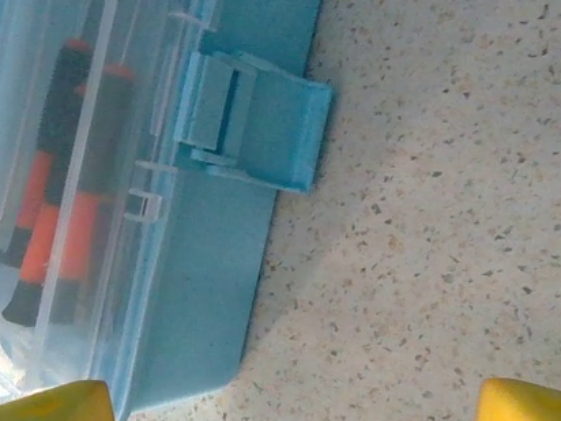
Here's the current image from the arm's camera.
Should a centred tool travel towards or away from the right side of the frame to grab the box at pixel (97, 115)?
Options: away from | towards
=> away from
Ignoring the half of the frame that the part of the box at pixel (97, 115) is missing from, which half remains to look at, right or left?
Options: left | right
=> left
